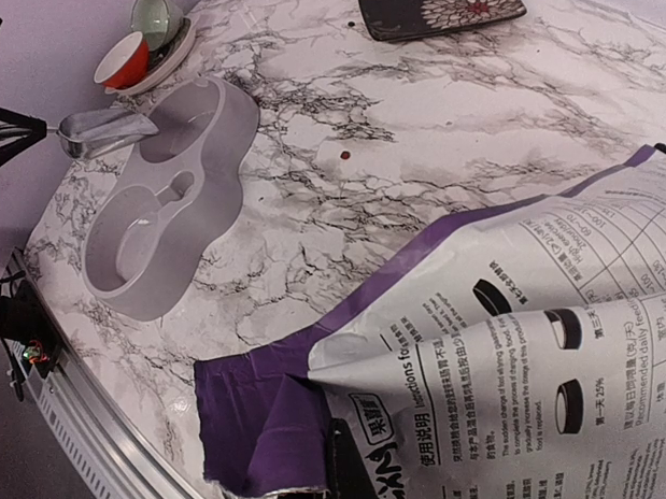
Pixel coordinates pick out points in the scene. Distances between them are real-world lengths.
> So how far is the point at 62,218 from the point at 310,179?
about 44.5 cm
> distance from camera to the point at 430,404?
about 9.8 cm
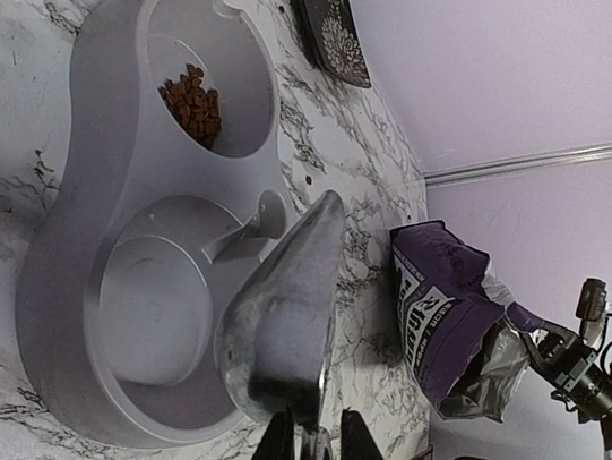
> So how far is the point at 571,35 from the point at 519,158?
about 42.6 cm
> distance from camera to the point at 513,254?
about 88.4 cm
